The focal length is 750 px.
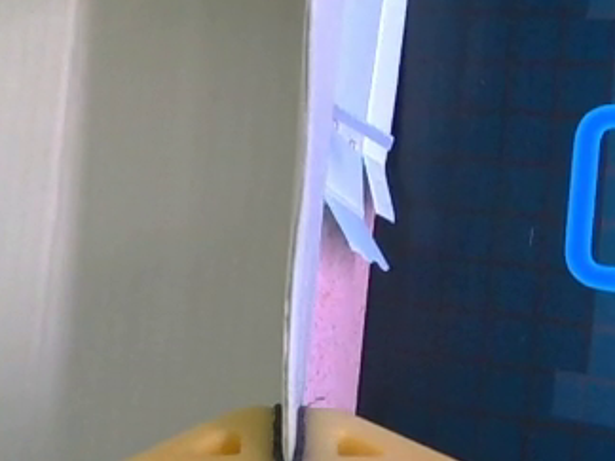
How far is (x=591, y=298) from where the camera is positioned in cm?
54.4

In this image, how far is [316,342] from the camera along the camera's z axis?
1.549ft

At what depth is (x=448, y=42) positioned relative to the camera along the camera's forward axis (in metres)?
0.566

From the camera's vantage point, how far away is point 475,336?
57.0 centimetres

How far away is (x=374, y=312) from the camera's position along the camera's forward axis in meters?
0.591

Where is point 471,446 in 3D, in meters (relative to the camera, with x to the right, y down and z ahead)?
(0.122, 0.161, 0.574)

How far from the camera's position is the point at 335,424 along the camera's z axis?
8.6cm

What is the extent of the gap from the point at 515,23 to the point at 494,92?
0.174 ft

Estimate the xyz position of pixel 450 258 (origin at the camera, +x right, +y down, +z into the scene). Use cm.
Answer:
(10.8, 2.1, 57.3)

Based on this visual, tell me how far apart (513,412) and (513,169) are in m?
0.179

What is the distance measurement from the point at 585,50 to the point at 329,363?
0.290m

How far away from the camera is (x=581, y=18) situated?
1.761 ft

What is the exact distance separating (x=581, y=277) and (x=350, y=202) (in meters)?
0.188

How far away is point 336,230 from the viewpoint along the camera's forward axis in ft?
1.595

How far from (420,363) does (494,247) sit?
105 millimetres

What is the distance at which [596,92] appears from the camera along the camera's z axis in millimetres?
536

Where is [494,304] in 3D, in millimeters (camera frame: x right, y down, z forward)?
(139, 54, 564)

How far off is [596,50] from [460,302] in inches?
8.28
